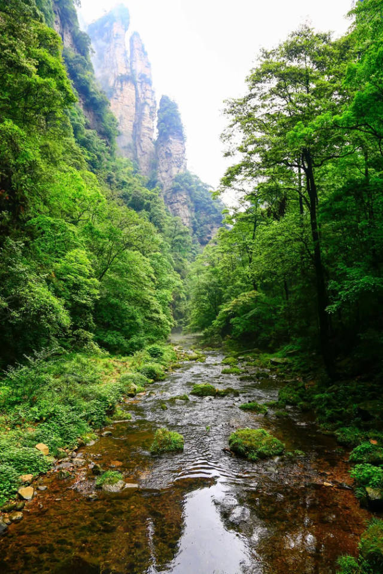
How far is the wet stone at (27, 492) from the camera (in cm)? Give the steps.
Endpoints: (17, 493), (34, 493)
Physical span ≈ 26.4 cm
Apparent span = 34 - 17 = 17 px
Focal length ≈ 260 px
Depth = focal length × physical span / apparent span = 260 × 26.4 / 17 = 403.8 cm
